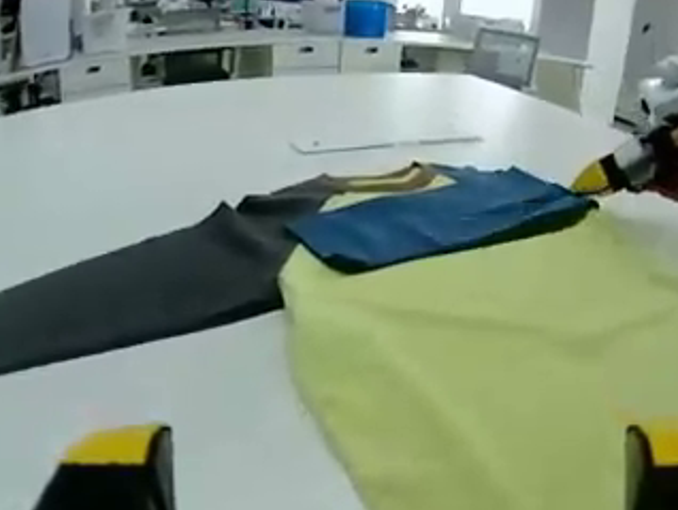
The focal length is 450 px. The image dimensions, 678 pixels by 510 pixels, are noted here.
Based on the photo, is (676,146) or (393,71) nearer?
(676,146)

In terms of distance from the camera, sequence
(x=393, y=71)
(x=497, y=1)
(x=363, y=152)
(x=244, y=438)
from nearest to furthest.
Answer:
1. (x=244, y=438)
2. (x=363, y=152)
3. (x=393, y=71)
4. (x=497, y=1)

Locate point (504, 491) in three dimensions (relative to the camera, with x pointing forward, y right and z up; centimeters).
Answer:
(18.0, 7.4, -11.3)

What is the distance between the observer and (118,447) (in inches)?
3.68

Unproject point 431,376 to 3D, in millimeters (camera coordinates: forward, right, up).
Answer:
(247, 52, -70)

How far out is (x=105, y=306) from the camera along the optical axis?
0.29 meters

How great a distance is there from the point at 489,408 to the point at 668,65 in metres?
0.41

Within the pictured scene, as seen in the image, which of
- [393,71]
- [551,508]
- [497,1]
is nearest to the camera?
[551,508]

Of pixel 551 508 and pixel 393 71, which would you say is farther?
pixel 393 71

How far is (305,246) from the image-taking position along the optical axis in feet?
1.18

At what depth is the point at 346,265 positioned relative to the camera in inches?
13.36

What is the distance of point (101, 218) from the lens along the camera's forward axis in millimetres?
406

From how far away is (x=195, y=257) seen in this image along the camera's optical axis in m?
0.35

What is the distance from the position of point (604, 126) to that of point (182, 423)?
1012 mm

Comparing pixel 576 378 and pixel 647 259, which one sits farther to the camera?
pixel 647 259

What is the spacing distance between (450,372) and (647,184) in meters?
0.32

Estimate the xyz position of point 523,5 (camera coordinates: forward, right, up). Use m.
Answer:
(4.810, 2.305, 3.243)

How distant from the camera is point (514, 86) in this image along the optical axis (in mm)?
2596

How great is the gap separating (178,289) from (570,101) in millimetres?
4169

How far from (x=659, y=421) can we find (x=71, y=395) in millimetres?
347

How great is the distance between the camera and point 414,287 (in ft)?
1.05

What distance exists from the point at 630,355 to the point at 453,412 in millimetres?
140

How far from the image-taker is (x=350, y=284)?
319 mm
